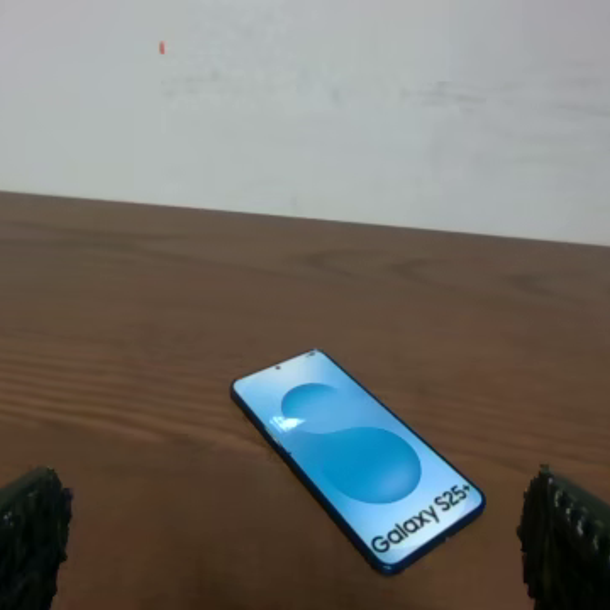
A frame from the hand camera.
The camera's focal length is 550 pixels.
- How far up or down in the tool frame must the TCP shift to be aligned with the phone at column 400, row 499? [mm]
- The gripper should go 144 mm down.
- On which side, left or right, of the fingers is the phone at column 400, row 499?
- Pretty sure it's right.
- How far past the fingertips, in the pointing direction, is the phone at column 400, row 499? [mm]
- 142 mm.
